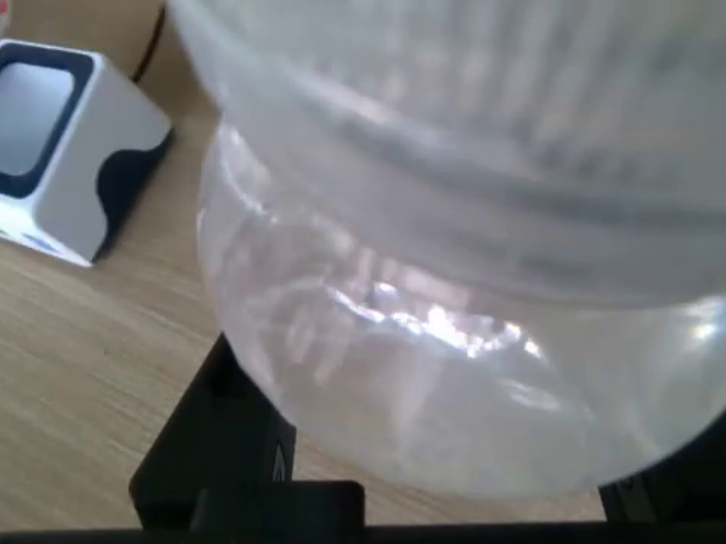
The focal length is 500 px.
Estimate the camera's range to the spot at pixel <49, 493>. Reply in plain English.
Answer: As far as I can tell, the spot at pixel <49, 493> is 269 millimeters from the camera.
Depth estimate for the spot at pixel <144, 405>, please. Reply in plain English.
Answer: The distance from the camera to the spot at pixel <144, 405> is 278 millimeters.
what depth is the scanner near <43, 144> at
Reply in plain English.
Answer: The estimated depth of the scanner near <43, 144> from the camera is 294 millimeters.
Between the scanner near <43, 144> and the spot at pixel <86, 21>, how far is it? Reply in plain English.
Answer: From the spot at pixel <86, 21> to the scanner near <43, 144> it is 235 millimeters.
Find the real distance, not the image one, between the spot at pixel <111, 405> and the spot at pixel <86, 460>. Reply in plain English.
Answer: Between the spot at pixel <111, 405> and the spot at pixel <86, 460>, the distance is 30 millimeters.
Please compare the spot at pixel <86, 21> and the spot at pixel <111, 405> and say which is nearer to the camera. Reply in plain English.
Answer: Between the spot at pixel <111, 405> and the spot at pixel <86, 21>, the nearer to the camera turns out to be the spot at pixel <111, 405>.
